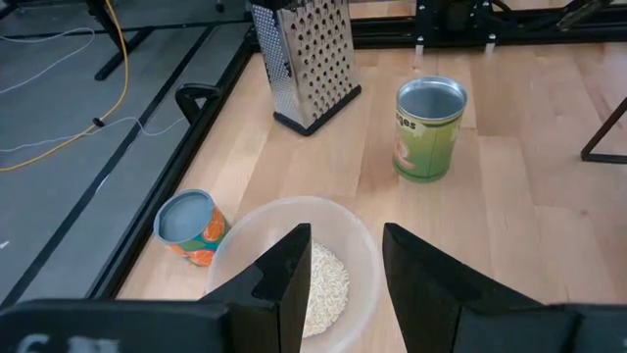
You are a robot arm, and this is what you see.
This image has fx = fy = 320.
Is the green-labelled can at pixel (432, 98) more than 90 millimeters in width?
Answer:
nope
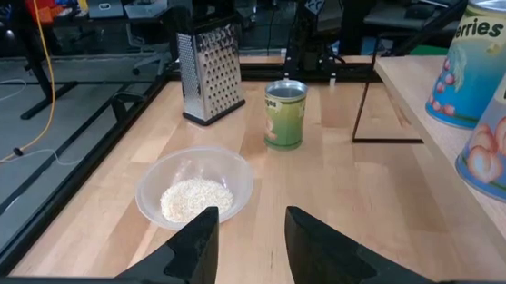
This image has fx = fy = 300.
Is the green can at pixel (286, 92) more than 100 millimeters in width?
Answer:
nope
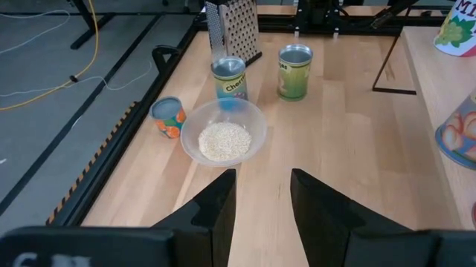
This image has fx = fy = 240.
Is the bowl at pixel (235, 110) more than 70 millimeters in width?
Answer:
yep
